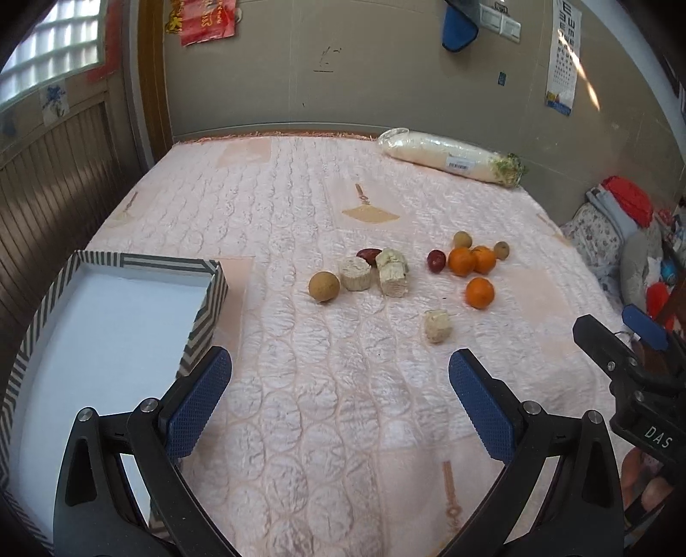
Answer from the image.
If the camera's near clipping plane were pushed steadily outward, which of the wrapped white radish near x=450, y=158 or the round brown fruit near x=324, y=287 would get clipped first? the round brown fruit
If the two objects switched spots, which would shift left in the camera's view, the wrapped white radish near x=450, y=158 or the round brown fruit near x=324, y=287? the wrapped white radish
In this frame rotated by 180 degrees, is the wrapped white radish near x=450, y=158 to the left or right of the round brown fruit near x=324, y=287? left
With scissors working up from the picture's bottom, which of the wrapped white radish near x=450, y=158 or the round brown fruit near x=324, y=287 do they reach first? the round brown fruit
